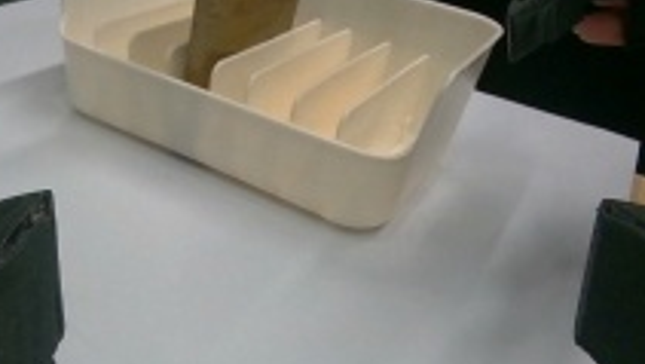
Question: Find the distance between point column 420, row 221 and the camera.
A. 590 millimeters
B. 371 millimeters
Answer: B

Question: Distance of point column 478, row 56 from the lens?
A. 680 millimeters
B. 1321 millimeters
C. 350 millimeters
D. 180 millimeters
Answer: C

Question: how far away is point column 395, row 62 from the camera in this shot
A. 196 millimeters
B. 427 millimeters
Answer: B

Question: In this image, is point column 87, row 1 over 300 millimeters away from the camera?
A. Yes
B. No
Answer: A

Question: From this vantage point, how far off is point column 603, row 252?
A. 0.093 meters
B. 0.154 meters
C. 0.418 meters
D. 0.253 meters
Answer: A

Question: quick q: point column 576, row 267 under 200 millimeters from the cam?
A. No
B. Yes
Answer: A

